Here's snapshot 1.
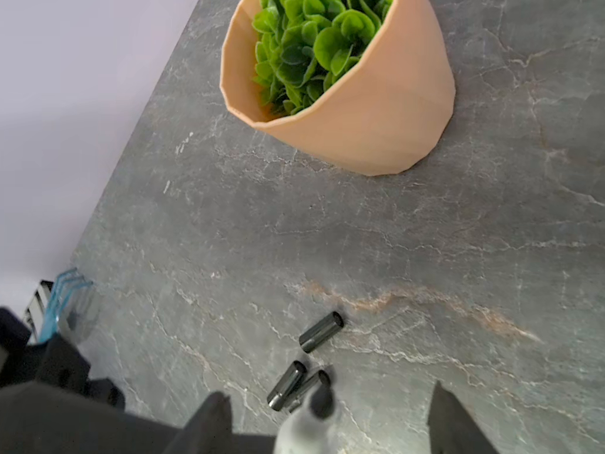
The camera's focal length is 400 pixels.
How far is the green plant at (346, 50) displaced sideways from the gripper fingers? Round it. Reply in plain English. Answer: Estimate: 0.01 m to the right.
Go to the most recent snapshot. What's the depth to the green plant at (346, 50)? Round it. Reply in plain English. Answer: Roughly 0.22 m.
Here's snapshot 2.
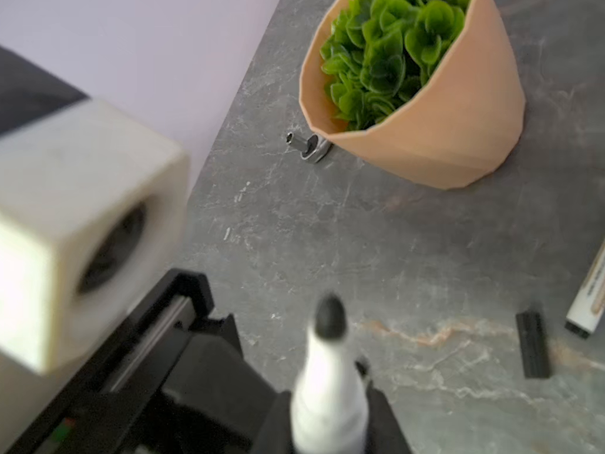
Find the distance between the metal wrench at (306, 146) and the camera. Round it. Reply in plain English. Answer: I'd estimate 0.44 m.
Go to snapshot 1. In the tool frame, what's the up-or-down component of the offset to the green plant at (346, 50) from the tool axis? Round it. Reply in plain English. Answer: Jog 0.05 m up.
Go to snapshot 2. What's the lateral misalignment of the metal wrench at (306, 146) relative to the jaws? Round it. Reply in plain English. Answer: Roughly 0.02 m to the left.
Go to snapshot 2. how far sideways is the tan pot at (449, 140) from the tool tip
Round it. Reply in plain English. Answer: Around 0.07 m to the right.
